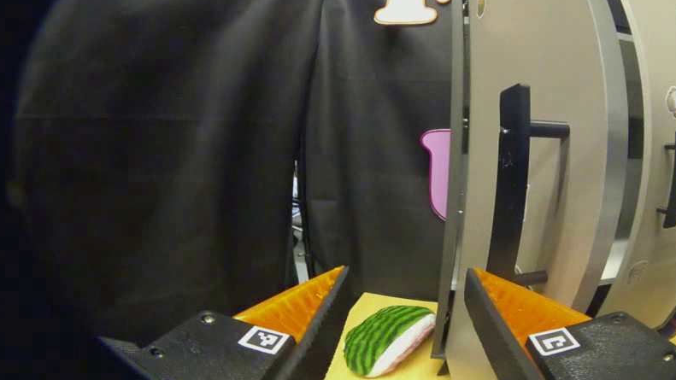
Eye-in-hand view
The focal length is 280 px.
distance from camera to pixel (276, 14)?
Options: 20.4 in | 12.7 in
20.4 in

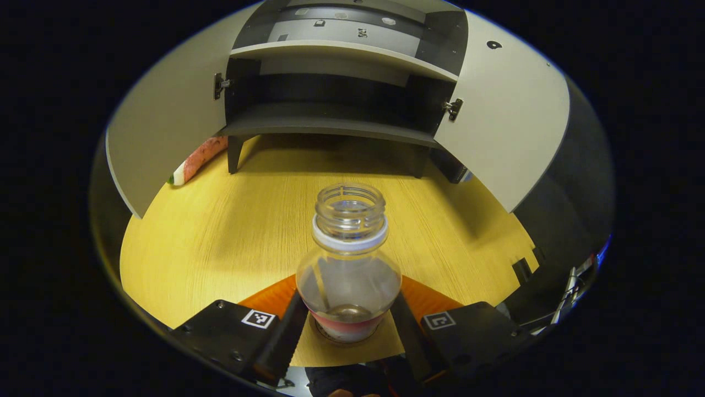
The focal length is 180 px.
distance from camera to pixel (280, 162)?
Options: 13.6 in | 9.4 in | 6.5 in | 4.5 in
13.6 in

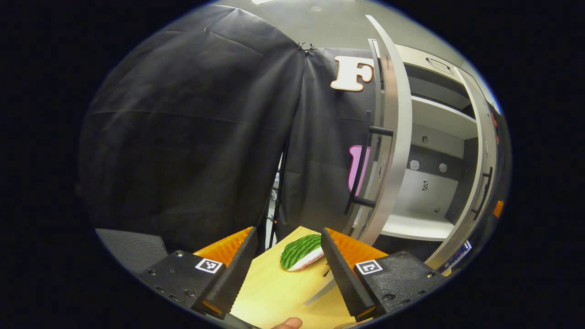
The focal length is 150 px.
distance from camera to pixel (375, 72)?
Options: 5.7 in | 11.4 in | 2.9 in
11.4 in

